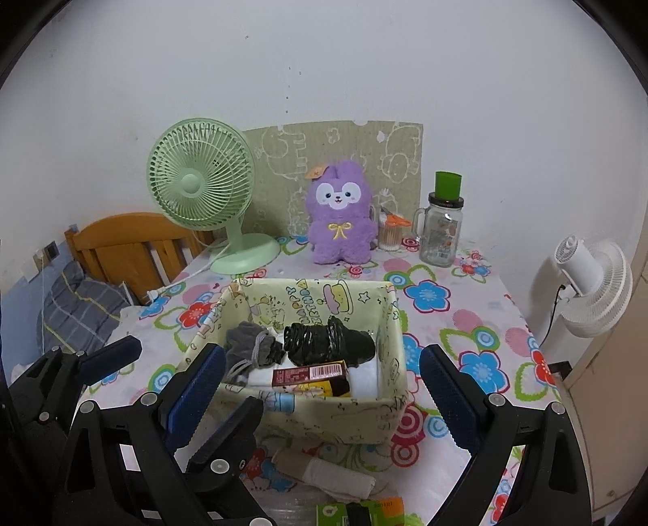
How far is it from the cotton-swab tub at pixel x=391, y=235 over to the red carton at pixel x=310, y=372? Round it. Looks like 38 cm.
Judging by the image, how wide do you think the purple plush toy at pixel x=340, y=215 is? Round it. That'd be about 13 cm.
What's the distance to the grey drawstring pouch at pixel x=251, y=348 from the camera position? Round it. Depth: 26 cm.
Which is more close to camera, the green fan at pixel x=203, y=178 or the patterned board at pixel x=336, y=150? The green fan is nearer the lens.
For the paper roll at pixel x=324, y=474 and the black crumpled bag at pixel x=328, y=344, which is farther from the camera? It would be the black crumpled bag.
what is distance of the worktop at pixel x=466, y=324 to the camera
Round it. Depth: 34 cm.
